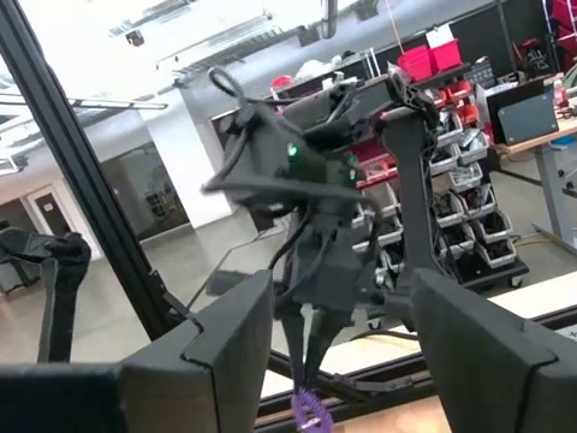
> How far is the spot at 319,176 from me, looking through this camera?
0.31 m
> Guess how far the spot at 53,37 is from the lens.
3.99 m
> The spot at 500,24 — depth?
4.14 m
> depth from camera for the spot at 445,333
0.08 m
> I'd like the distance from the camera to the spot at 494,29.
4.17 m
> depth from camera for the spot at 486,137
1.99 m
